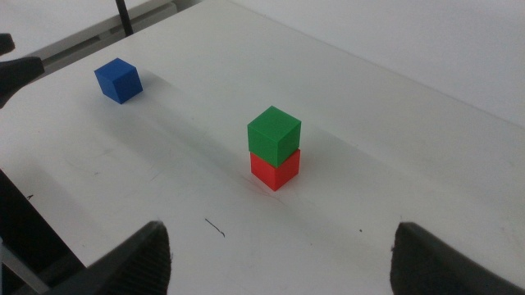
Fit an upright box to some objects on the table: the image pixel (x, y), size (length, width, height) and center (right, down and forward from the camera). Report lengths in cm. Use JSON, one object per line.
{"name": "red cube", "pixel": [275, 178], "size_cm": [6.8, 3.3, 4.7], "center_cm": [1.8, 3.6, 51.9]}

